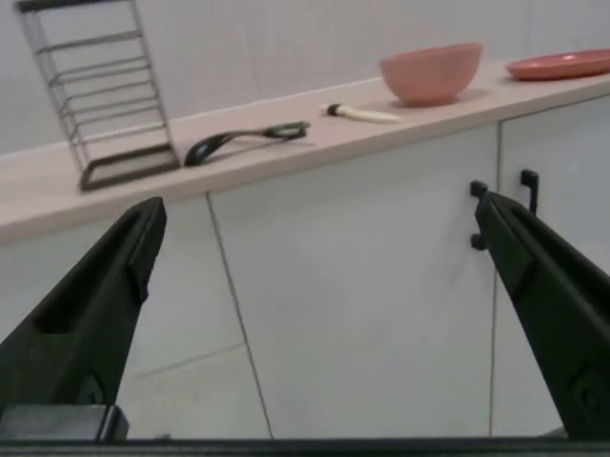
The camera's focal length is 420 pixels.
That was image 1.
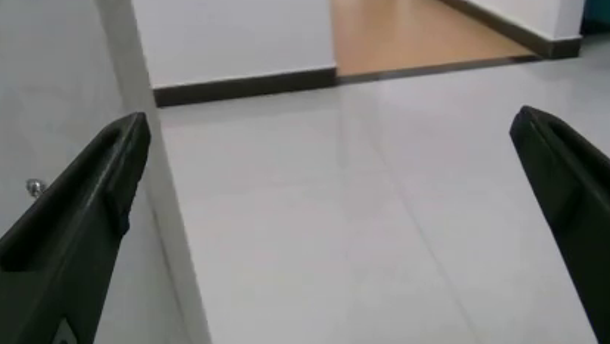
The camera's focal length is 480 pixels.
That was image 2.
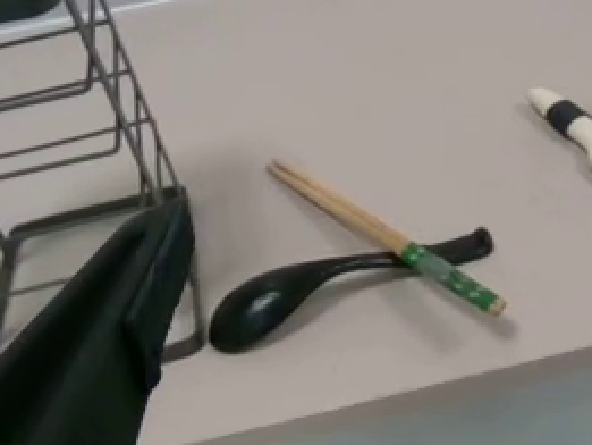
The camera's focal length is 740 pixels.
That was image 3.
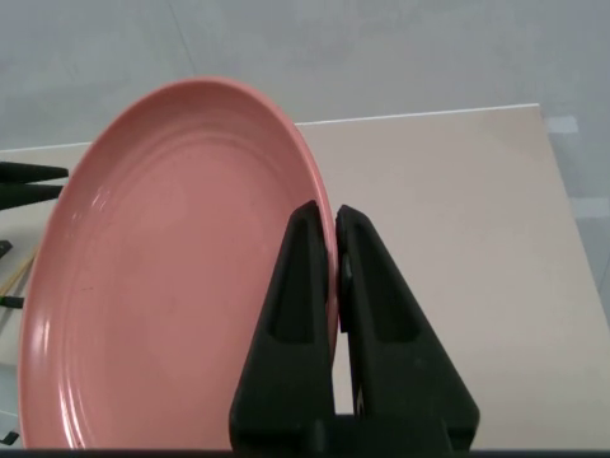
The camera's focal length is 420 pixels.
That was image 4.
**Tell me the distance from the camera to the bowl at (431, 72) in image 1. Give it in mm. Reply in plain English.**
Close to 586 millimeters.

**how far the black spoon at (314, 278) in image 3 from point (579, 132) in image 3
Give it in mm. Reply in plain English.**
Roughly 215 millimeters in a straight line.

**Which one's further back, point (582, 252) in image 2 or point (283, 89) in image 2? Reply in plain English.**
Point (283, 89) in image 2 is further.

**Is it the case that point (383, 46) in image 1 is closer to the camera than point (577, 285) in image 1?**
no

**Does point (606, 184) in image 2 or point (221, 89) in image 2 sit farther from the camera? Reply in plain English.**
Point (221, 89) in image 2 sits farther back.

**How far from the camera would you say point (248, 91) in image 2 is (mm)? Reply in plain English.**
Looks like 1727 millimeters.

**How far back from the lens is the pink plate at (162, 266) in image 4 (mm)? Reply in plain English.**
Roughly 167 millimeters.

